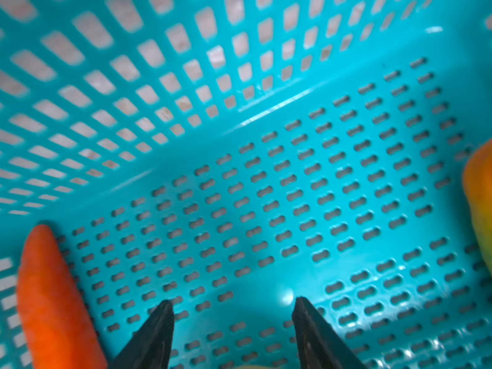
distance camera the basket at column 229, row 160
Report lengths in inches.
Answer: 4.9 inches
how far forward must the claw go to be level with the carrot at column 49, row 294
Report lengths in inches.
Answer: 0.8 inches
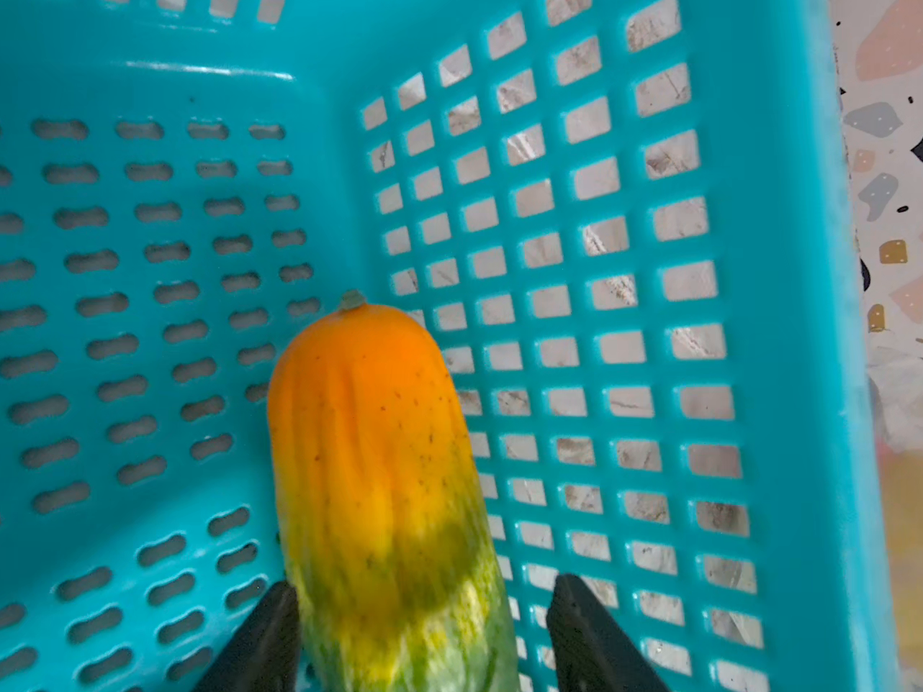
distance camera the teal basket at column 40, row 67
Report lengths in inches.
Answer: 4.1 inches
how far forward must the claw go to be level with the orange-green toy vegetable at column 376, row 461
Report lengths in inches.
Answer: 0.5 inches
